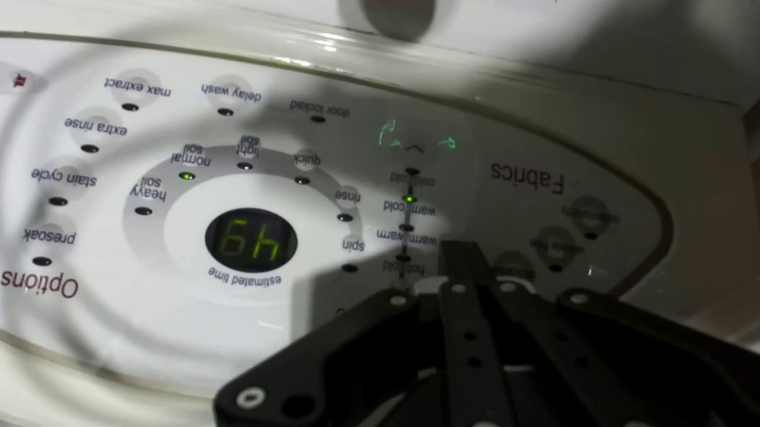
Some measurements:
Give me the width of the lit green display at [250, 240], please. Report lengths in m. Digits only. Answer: 0.034
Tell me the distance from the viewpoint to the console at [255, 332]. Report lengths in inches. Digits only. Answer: 6.2
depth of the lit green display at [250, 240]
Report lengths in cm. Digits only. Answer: 16.6
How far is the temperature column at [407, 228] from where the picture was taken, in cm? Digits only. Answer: 17.6
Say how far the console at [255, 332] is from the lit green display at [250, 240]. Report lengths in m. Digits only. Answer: 0.034
